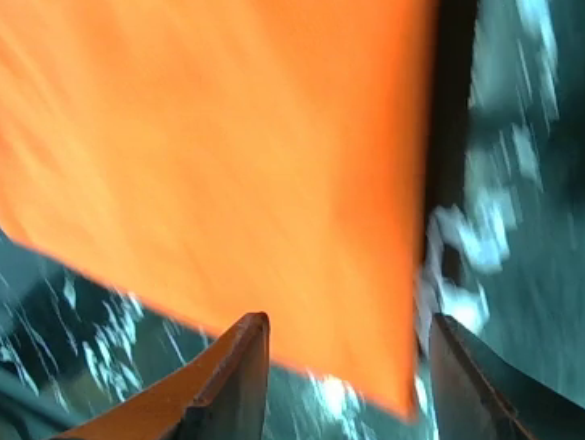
Would you say the surface at column 476, row 86 or the surface at column 89, row 200 is farther from the camera? -> the surface at column 89, row 200
Distance, the surface at column 5, row 53 to the surface at column 476, row 86, in cm? Round it. -> 17 cm
how far apart the surface at column 368, row 108 and the surface at column 60, row 79
(in cm) Round it. -> 12 cm
What's the depth of the surface at column 60, row 79 in this frame, in cm? Round it. -> 23 cm
Which is nearer to the camera, would you say: the surface at column 368, row 108 or the surface at column 5, row 53? -> the surface at column 368, row 108
What's the depth of the surface at column 345, row 342 in this frame, in cm? Round it. -> 20 cm
i need the depth for the surface at column 563, row 279
(in cm) Round it. -> 16 cm
Taking depth into account, what's the distance between the surface at column 345, row 342 and the surface at column 89, row 200, in cm? Round it. -> 12 cm
